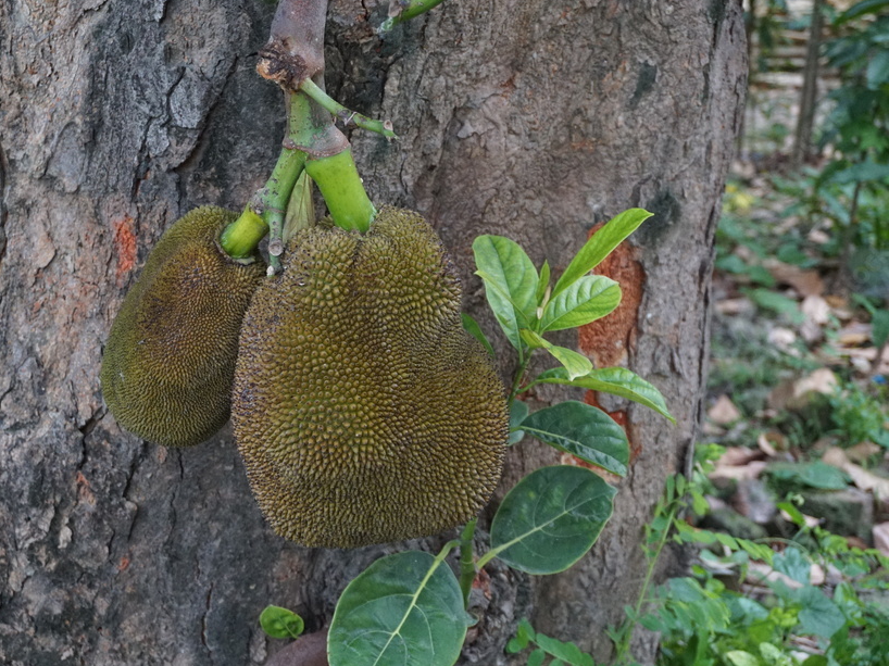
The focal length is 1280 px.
> What's the minimum gripper opening that fits around the large jackfruit at pixel (366, 390)?
9.0 in
> How much does the green stalk at pixel (278, 199) measure along its longest side?
4.1 in
> Need depth of the broad green leaf at pixel (612, 385) from the camera.
45.3 in
